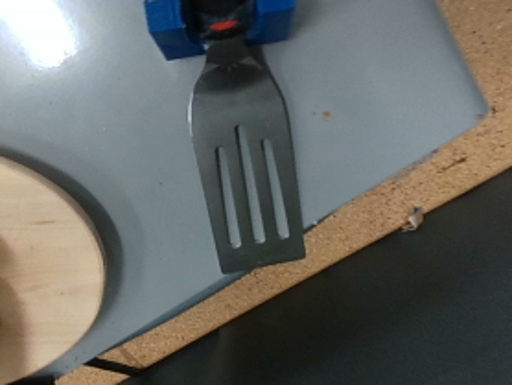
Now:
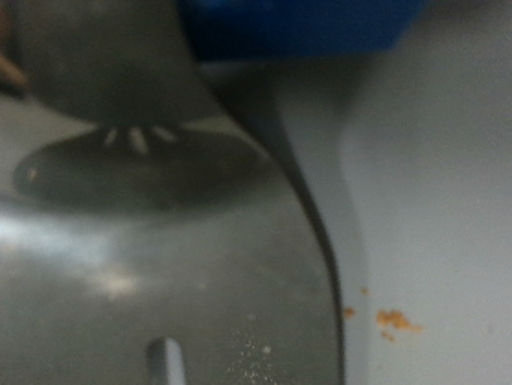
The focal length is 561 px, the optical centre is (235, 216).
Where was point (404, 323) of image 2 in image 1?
[331, 115]
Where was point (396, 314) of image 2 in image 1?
[329, 112]
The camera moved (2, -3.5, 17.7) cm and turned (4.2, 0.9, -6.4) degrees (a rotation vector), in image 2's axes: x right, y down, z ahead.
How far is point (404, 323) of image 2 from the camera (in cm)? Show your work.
Same point in image 1: (331, 115)
Lens distortion: small
Corrected for the turn = (331, 115) rotated by (-4.2, -0.9, 6.4) degrees = (329, 168)
Disparity in y = 168 - 323 = -155 px
Pixels from centre = 168 - 216 = -48 px
Depth = (focal length · move down - pixels from centre · move ahead) / disparity = (561 · (-3.5) - (-48) · 17.7) / (-155) = (-1963.5 - (-849.6)) / (-155) = -1113.9 / (-155) = 7.2 cm
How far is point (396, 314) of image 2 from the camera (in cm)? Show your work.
Same point in image 1: (329, 112)
Lens distortion: small
Corrected for the turn = (329, 112) rotated by (-4.2, -0.9, 6.4) degrees = (328, 165)
Disparity in y = 165 - 314 = -149 px
Pixels from centre = 165 - 216 = -51 px
Depth = (focal length · move down - pixels from centre · move ahead) / disparity = (561 · (-3.5) - (-51) · 17.7) / (-149) = (-1963.5 - (-902.7)) / (-149) = -1060.8 / (-149) = 7.1 cm
